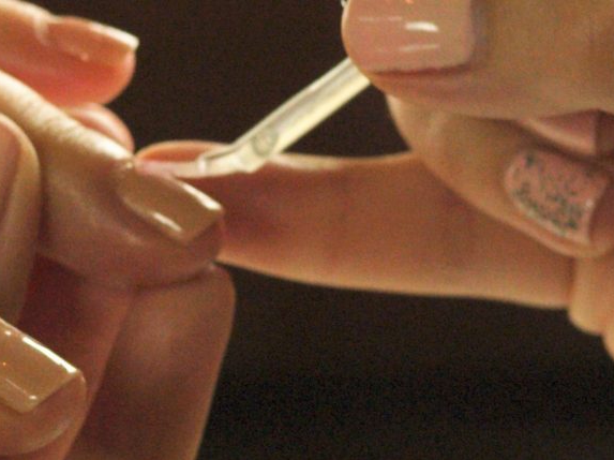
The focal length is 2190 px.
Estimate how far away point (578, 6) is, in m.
0.199
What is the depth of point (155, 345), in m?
0.234
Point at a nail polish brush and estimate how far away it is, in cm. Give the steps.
Pixel: (279, 125)
Endpoints: (175, 176), (364, 76)
Apparent size = √((364 − 175)² + (176 − 76)²) = 214 px
Physical size ≈ 2.4 cm
Depth = focal length × physical size / apparent size = 2190 × 2.4 / 214 = 24.6 cm
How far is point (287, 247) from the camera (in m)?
0.278
